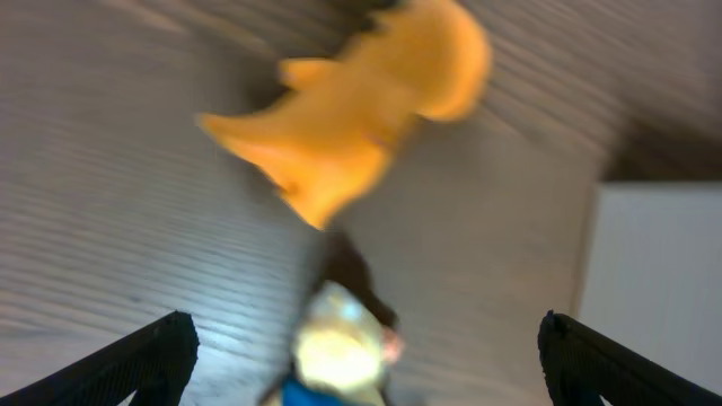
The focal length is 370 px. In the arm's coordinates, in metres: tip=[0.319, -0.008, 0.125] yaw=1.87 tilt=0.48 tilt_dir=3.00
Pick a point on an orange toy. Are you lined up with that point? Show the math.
Orange toy: pixel (322, 140)
Where the gripper would land: (314, 250)
Gap right in the picture ≈ -0.002 m
Gap up in the picture ≈ 0.060 m
Picture right, in the arm's axes = (cos(yaw), sin(yaw)) = (cos(1.87), sin(1.87)) = (-0.295, 0.956)
Picture up, in the arm's axes = (-sin(yaw), cos(yaw)) = (-0.956, -0.295)
Move = gap right × picture right + gap up × picture up = -0.002 × (-0.295, 0.956) + 0.060 × (-0.956, -0.295) = (-0.057, -0.020) m
Goal = tip + move = (0.319, -0.008) + (-0.057, -0.020) = (0.262, -0.028) m
Length of the move = √((-0.057)² + (-0.020)²) = 0.060 m
Lined up (within 0.02 m)? 0.060 ≥ 0.02, so no
